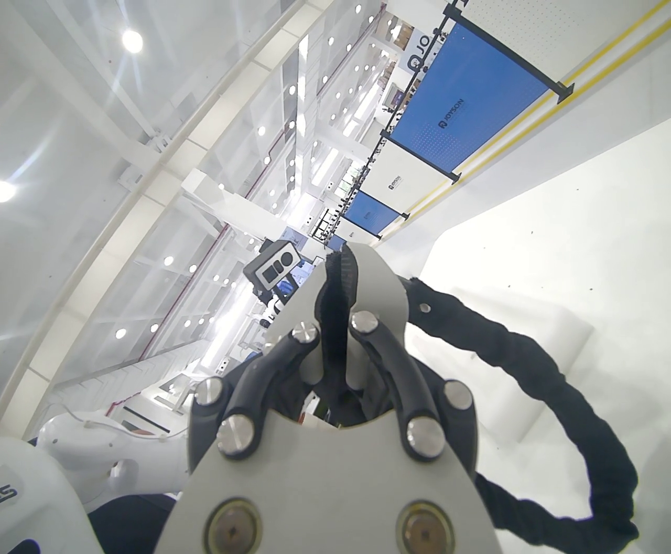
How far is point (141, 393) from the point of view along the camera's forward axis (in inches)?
228.65

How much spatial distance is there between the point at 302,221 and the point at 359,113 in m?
3.386

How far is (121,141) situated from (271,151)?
3804mm

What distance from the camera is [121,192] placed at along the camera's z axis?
3745 mm

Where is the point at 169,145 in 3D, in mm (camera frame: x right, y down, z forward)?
(-2624, -1947, 3795)

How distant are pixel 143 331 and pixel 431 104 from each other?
6977 millimetres

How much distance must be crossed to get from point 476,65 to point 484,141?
850mm

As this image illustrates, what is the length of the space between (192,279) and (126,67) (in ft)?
14.583

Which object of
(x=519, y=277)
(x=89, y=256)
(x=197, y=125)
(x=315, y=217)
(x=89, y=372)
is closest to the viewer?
(x=519, y=277)

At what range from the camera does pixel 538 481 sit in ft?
0.764

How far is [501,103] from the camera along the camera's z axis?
222.0 centimetres

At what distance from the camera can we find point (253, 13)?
4128 millimetres

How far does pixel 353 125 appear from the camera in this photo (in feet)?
22.522

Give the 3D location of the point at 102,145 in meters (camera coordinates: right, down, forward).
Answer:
(-3.168, -1.673, 3.158)

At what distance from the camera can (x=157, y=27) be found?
2949 mm

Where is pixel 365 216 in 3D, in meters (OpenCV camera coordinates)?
(0.552, -0.967, 4.668)

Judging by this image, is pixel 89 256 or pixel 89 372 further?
pixel 89 372

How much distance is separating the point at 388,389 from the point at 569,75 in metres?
2.916

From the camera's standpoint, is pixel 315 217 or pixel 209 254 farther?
pixel 315 217

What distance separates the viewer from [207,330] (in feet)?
22.513

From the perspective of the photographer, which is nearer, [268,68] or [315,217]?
[268,68]

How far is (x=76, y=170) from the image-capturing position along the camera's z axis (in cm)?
300.1

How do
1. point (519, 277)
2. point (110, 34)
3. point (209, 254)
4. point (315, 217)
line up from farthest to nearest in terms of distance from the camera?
point (315, 217)
point (209, 254)
point (110, 34)
point (519, 277)
